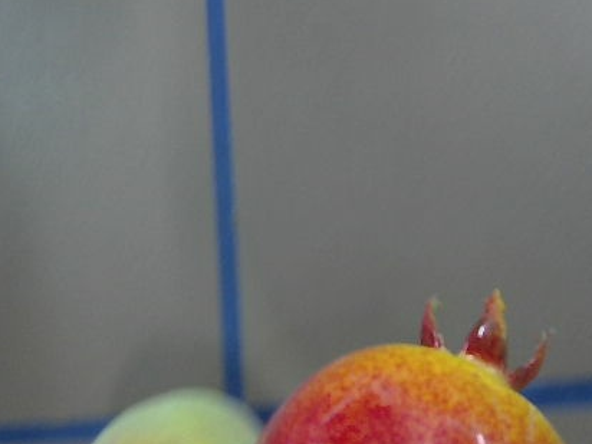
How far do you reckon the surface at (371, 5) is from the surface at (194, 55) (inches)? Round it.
4 in
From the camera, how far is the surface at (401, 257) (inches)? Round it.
11 in
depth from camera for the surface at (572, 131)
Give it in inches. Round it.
10 in
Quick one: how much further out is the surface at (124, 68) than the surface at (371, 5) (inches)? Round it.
2 in
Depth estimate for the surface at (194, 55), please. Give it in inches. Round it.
13 in
